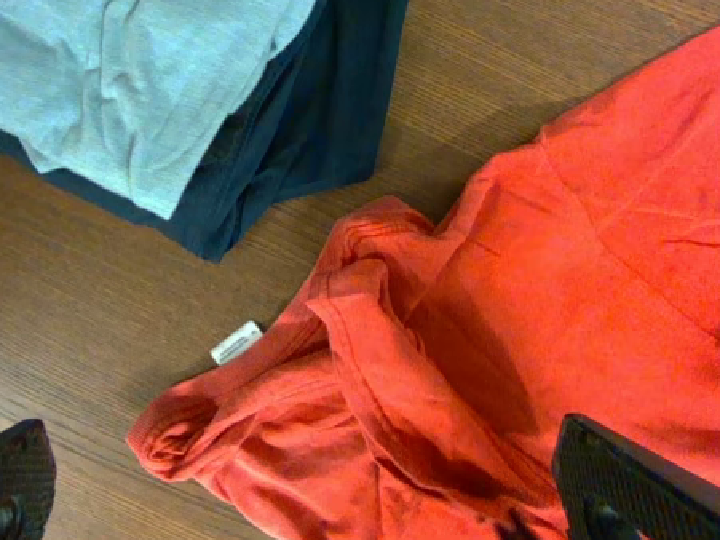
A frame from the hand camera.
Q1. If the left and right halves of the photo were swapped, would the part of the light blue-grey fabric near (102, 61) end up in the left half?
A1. No.

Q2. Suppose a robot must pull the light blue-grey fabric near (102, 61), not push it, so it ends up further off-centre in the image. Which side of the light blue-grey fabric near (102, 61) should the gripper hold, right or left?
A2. Left.

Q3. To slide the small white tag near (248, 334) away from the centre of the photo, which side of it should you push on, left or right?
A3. Right.

